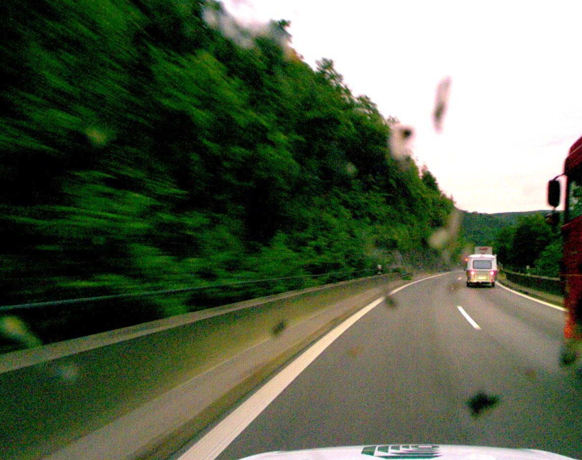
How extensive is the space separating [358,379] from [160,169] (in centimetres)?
1907

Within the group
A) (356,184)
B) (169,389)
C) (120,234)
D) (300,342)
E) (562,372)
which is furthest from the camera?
(356,184)

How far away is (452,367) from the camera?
21.9ft

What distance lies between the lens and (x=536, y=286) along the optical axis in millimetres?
23722

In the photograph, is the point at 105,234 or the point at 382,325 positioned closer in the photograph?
the point at 382,325

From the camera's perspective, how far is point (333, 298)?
1584 centimetres

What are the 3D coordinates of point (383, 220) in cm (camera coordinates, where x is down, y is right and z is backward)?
(-101, 1037, -5181)

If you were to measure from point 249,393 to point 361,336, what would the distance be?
4709 mm

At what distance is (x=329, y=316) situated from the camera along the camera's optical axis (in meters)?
12.9

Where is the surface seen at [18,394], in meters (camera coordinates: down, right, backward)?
(1.13, -1.81, -3.69)

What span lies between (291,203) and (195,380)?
34551 mm

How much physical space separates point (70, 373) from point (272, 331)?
18.2ft

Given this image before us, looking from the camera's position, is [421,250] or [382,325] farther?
[421,250]

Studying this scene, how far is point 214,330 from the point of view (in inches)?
275

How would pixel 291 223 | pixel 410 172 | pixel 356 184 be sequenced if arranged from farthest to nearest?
pixel 410 172, pixel 356 184, pixel 291 223

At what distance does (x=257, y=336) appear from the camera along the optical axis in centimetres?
866

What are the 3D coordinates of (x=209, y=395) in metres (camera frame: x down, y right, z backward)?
(1.74, -0.82, -5.22)

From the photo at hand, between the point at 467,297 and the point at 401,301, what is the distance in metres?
4.76

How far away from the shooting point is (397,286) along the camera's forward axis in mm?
30908

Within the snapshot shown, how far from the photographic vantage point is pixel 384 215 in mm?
52238

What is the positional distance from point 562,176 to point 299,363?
471cm

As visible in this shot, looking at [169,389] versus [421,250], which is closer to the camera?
[169,389]

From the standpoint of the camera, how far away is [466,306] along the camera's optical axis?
55.7 feet
